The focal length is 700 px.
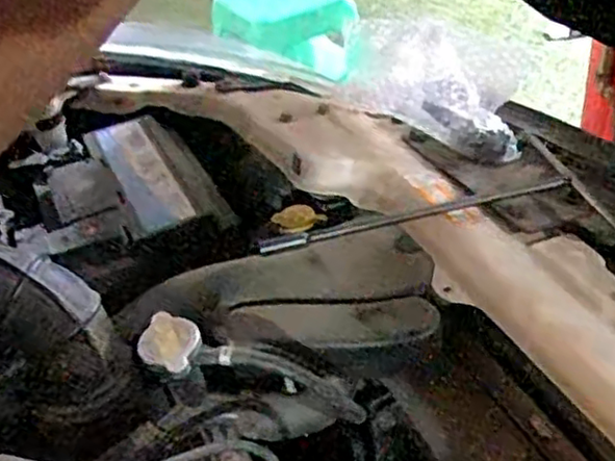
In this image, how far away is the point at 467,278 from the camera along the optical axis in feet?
1.93

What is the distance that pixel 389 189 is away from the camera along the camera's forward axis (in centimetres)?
69.6

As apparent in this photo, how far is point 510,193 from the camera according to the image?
0.65 metres

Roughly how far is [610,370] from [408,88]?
1.288 feet

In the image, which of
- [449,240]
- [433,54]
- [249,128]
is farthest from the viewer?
[249,128]

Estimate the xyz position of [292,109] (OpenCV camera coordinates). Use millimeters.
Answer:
(-15, -140, 826)

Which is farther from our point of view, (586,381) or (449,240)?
(449,240)

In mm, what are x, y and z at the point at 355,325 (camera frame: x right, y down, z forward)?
(41, 81, 593)

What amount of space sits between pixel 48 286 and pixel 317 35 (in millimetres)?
1481

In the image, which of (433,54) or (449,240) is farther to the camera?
(433,54)

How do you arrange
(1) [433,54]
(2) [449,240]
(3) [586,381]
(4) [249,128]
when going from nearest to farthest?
(3) [586,381] → (2) [449,240] → (1) [433,54] → (4) [249,128]

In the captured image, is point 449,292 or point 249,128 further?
point 249,128

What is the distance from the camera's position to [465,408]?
55.6 cm

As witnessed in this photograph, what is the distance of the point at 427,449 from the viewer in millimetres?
547

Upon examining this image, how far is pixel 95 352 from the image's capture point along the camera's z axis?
1.805 ft

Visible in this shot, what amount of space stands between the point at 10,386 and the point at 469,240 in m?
0.38

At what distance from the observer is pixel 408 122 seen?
0.74 meters

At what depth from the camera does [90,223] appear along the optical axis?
2.304 feet

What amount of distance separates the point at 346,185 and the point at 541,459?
0.33 meters

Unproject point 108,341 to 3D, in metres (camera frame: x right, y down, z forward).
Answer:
(-0.152, 0.087, 0.563)

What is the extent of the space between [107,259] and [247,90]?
0.31m

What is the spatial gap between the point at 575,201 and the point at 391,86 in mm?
253

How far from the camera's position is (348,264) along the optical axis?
2.028 ft
